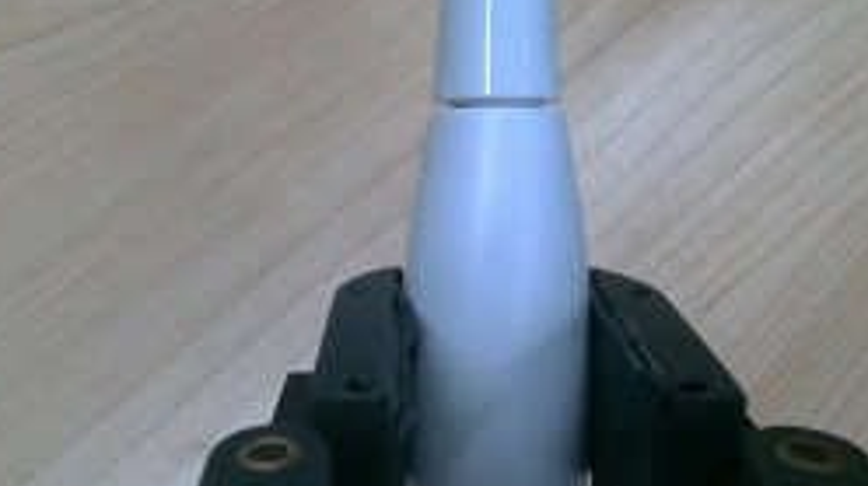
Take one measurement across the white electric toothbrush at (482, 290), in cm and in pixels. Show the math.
Real size ~ 2.1 cm
Opposite edges: (411, 290), (586, 290)
Size in pixels = 586 - 411 = 175 px
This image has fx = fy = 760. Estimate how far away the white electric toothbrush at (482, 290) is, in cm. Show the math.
Distance from the camera = focal length * real size / size in pixels = 760 * 2.1 / 175 = 9.1 cm
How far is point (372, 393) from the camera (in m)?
0.074
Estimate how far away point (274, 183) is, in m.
0.191
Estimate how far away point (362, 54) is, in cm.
19.8
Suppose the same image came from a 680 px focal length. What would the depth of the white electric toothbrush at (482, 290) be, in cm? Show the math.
Distance from the camera = focal length * real size / size in pixels = 680 * 2.1 / 175 = 8.2 cm
